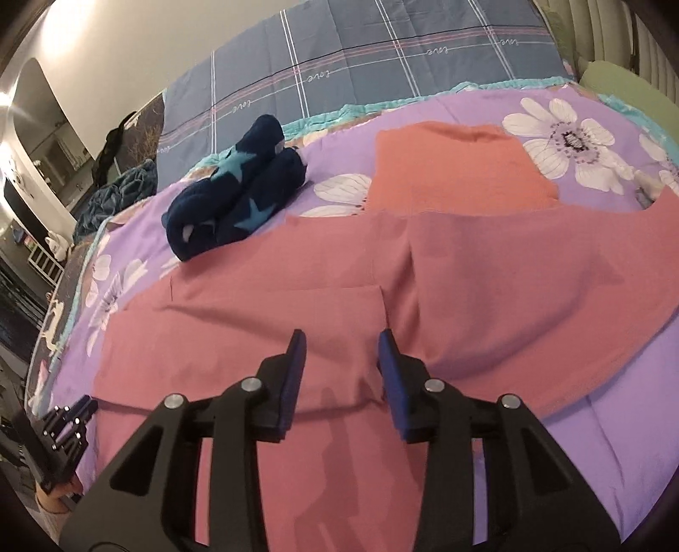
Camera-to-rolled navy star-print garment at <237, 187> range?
About 27.5 centimetres.
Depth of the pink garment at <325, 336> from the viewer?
It's roughly 16.4 centimetres from the lens.
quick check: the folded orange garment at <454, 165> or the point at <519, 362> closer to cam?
The point at <519, 362> is closer to the camera.
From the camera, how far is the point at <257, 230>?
Maybe 28.8 centimetres.
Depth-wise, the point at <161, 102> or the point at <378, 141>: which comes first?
It looks like the point at <378, 141> is nearer.
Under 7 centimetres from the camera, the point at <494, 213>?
no
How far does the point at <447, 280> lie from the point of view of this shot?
I'd estimate 14.1 centimetres.
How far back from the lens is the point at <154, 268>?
It's about 39.8 centimetres away.
